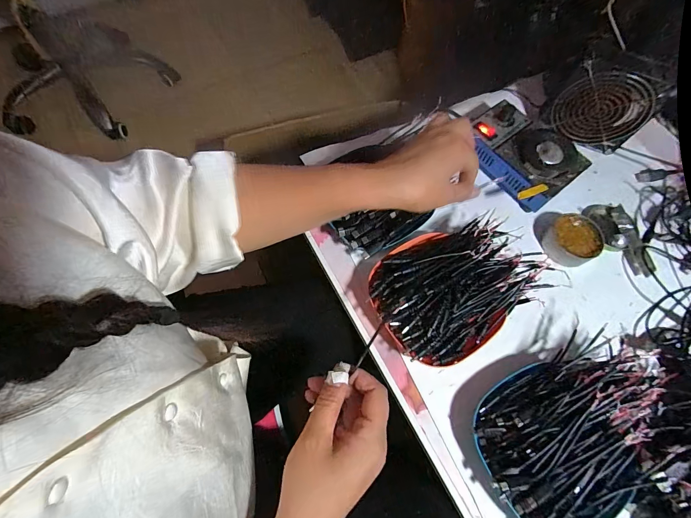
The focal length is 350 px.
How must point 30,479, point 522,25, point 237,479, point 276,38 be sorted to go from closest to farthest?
point 30,479 < point 237,479 < point 522,25 < point 276,38

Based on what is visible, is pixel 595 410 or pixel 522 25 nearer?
pixel 595 410

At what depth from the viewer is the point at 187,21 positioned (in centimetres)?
129.6

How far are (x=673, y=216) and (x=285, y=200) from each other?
503mm

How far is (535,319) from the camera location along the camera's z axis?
1.345 ft

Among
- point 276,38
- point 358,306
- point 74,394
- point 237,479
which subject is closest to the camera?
point 74,394

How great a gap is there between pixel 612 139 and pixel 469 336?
37.8 cm

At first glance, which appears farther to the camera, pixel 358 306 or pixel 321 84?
pixel 321 84

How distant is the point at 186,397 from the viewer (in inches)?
9.99

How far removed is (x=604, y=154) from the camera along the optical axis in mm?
514

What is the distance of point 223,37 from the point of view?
1300mm

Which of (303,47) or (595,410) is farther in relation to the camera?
(303,47)

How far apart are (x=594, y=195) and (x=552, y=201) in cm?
6.8

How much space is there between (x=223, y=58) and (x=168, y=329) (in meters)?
1.402

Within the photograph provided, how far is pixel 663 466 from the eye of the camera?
0.313m

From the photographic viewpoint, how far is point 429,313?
0.356 metres

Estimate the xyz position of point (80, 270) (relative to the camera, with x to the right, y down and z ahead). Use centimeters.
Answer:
(-16.9, 0.7, 22.1)

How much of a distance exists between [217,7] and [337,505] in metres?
1.536

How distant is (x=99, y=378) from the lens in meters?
0.206

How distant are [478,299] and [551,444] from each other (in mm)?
146

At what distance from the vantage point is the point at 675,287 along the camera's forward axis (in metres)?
0.432

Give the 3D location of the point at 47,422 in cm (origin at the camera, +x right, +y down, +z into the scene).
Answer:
(-14.9, 8.2, 17.4)

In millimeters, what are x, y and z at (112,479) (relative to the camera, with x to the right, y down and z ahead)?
(-132, 125, 196)
